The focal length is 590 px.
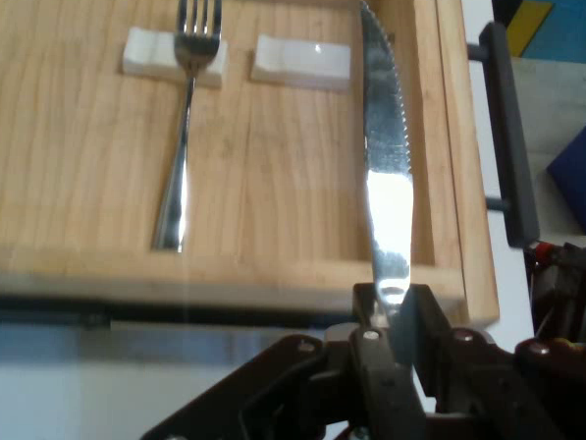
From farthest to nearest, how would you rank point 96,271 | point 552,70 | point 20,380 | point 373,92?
point 552,70, point 20,380, point 96,271, point 373,92

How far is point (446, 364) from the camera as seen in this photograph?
0.443 ft

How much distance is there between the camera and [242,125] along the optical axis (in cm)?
43.9

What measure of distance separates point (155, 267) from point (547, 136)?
110.7cm

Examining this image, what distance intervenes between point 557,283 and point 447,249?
1.619 ft

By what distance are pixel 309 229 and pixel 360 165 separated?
66 mm

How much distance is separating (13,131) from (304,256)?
0.22m

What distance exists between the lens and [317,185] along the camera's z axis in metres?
0.43

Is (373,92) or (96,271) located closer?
(373,92)

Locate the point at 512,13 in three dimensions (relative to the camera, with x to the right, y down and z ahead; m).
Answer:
(0.419, -0.395, 1.148)

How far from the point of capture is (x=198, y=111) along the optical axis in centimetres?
43.9

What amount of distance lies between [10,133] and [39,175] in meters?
0.04

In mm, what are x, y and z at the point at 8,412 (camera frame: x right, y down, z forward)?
(-173, 118, 363)

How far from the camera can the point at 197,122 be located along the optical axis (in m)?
0.43

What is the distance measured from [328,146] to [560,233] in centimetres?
81.5

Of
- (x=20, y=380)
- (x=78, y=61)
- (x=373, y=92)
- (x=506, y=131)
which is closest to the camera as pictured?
(x=373, y=92)

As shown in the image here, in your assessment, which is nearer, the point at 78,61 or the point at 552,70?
the point at 78,61

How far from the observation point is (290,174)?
42.7cm

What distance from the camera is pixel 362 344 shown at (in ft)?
0.44

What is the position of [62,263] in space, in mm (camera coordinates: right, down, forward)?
(-111, 21, 285)

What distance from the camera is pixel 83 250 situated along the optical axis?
288mm

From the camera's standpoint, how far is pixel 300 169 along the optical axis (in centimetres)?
43.0

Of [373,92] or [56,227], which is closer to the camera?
[373,92]
